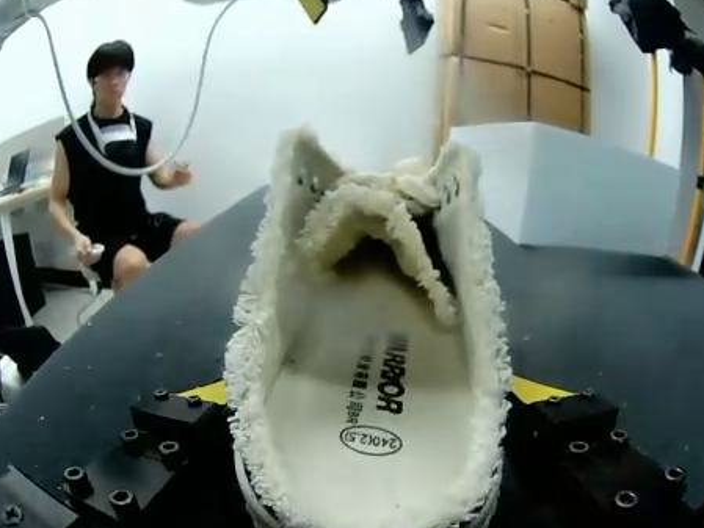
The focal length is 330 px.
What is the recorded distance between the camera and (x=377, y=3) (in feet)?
3.969

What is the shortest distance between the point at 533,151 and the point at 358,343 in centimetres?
30.6

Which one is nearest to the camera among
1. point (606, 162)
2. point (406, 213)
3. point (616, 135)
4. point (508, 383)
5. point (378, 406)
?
point (508, 383)

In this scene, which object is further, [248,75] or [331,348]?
[248,75]

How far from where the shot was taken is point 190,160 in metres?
1.483

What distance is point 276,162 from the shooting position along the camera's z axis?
11.3 centimetres

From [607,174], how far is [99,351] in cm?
50.6

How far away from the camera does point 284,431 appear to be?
0.081 meters

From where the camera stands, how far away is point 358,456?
7.5 centimetres

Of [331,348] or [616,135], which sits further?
[616,135]

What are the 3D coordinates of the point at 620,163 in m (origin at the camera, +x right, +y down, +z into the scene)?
(0.330, -0.126, 0.300)

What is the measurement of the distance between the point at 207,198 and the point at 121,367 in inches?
62.58

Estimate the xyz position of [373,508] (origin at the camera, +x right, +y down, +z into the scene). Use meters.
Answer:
(0.004, 0.052, 0.056)

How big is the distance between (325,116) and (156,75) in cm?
96.0

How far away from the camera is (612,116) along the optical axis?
3.737 ft

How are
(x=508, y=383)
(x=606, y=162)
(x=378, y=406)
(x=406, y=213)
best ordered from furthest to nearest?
(x=606, y=162)
(x=406, y=213)
(x=378, y=406)
(x=508, y=383)

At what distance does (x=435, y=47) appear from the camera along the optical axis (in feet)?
4.219

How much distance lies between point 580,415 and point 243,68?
1.689 meters

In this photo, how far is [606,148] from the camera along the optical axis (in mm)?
294

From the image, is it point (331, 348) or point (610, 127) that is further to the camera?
point (610, 127)

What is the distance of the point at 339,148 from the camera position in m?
1.461

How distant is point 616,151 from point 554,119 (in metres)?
1.283

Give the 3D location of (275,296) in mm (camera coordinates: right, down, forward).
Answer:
(-22, 9, 94)
